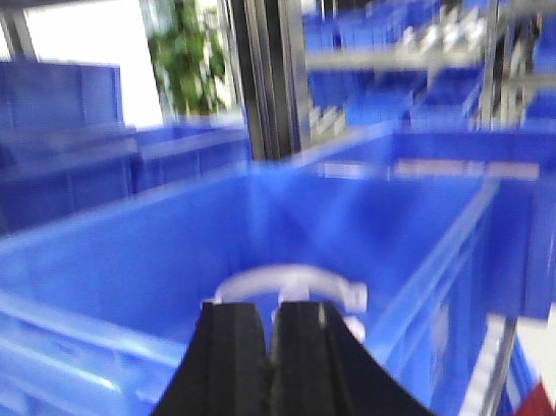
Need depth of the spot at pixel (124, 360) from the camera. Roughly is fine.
25 cm
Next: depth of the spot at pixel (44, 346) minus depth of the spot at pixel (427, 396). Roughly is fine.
-9 cm
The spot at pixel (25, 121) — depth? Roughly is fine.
102 cm
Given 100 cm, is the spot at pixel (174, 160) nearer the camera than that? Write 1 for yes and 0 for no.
1
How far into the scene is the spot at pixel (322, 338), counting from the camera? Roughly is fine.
10 cm
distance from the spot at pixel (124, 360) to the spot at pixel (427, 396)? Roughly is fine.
22 cm
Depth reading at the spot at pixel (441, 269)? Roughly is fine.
32 cm
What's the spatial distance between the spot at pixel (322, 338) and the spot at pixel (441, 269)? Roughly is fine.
24 cm
